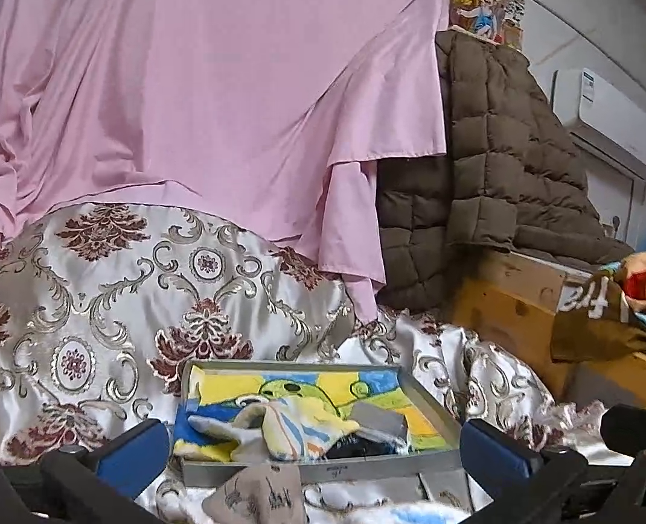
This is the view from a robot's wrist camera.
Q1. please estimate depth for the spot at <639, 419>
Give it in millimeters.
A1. 131

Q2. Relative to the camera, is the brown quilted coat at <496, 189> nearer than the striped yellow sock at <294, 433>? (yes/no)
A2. no

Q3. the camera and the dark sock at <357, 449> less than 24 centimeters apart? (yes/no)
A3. no

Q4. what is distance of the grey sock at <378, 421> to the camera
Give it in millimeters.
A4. 535

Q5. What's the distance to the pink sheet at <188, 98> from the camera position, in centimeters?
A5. 103.4

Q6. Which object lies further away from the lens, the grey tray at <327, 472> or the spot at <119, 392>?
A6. spot at <119, 392>

